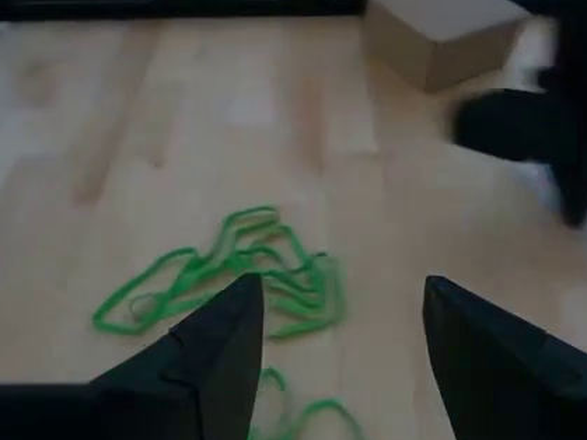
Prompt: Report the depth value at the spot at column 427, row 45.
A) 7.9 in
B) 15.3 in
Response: B

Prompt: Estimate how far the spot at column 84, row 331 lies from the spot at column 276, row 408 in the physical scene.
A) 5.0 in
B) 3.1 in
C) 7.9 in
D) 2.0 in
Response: A

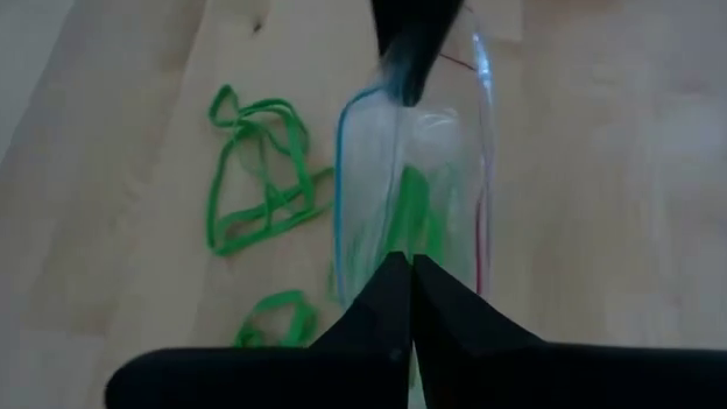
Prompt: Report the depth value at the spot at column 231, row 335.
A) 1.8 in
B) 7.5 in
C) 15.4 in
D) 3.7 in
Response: B

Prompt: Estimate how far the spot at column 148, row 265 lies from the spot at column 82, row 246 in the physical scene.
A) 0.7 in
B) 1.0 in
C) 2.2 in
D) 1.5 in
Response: D

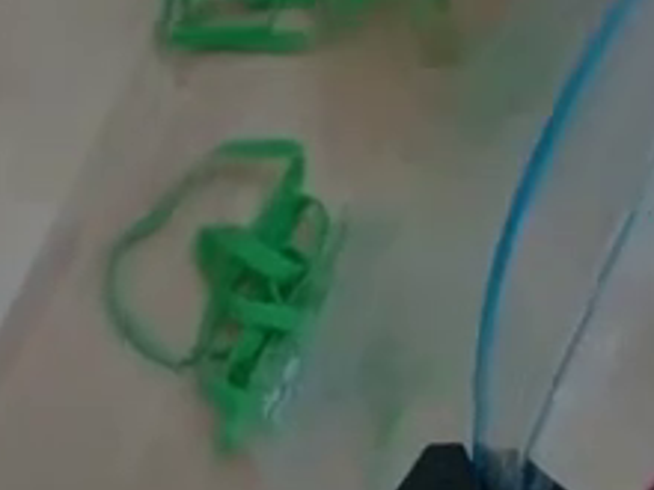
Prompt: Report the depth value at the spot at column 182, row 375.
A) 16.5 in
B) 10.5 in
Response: B

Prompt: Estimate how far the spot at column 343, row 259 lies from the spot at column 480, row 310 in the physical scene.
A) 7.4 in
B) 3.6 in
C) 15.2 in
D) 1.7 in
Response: D

